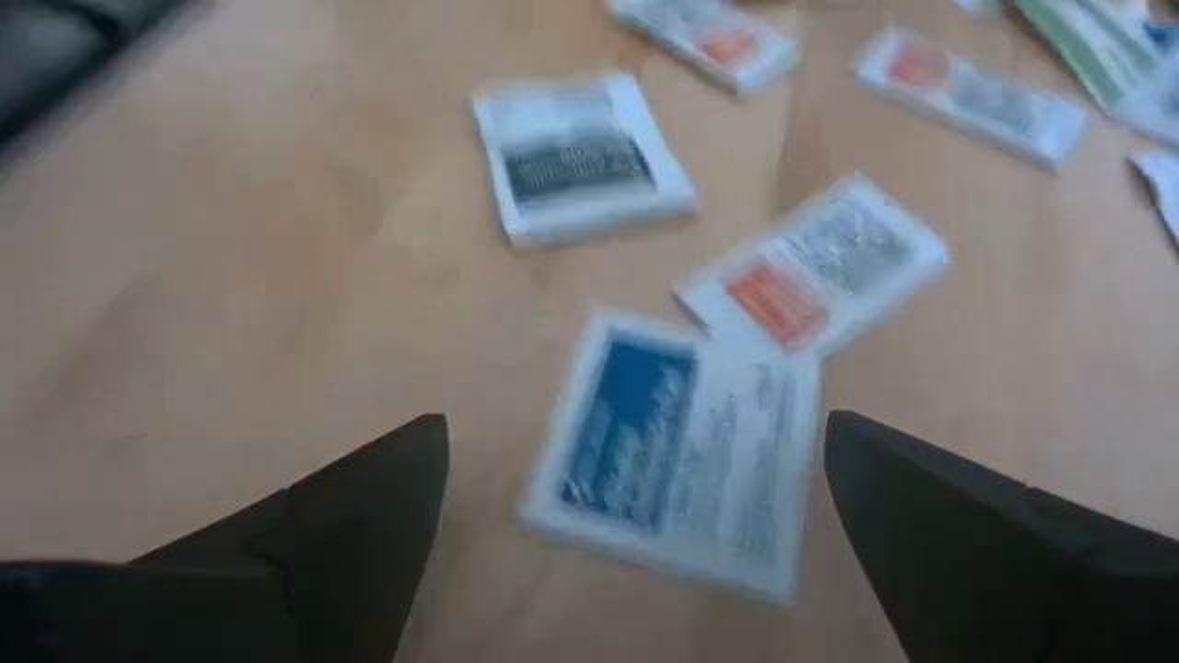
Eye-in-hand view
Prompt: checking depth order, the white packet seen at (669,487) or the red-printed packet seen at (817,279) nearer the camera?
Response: the white packet

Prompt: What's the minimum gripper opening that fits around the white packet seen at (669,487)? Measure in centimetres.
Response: 5.1 centimeters

